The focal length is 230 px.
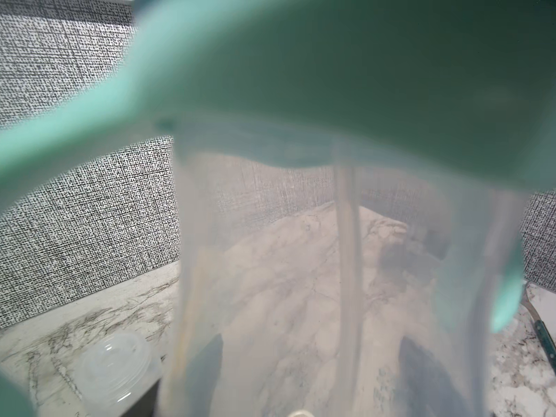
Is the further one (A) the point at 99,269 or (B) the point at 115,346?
(A) the point at 99,269

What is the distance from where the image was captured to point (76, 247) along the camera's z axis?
498mm

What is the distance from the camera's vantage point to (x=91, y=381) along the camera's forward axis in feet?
0.683

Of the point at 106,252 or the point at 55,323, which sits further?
the point at 106,252

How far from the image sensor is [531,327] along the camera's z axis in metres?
0.327

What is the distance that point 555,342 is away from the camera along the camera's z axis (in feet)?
0.988

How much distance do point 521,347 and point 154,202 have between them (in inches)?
27.67

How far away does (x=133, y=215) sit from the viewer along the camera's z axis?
530 millimetres

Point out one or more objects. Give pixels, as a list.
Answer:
- clear bottle (279, 270)
- mint handle ring (359, 72)

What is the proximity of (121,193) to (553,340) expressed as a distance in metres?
0.789

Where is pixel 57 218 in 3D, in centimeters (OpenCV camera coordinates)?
(-40.4, 1.7, 48.0)

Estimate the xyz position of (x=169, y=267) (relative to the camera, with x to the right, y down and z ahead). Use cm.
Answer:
(-23.0, 11.9, 52.8)

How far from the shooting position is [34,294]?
47.5 cm

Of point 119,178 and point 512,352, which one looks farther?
point 119,178

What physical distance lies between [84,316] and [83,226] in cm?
16.1

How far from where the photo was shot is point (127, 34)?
0.443m

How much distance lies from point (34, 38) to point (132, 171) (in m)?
0.214

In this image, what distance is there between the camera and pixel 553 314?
339mm
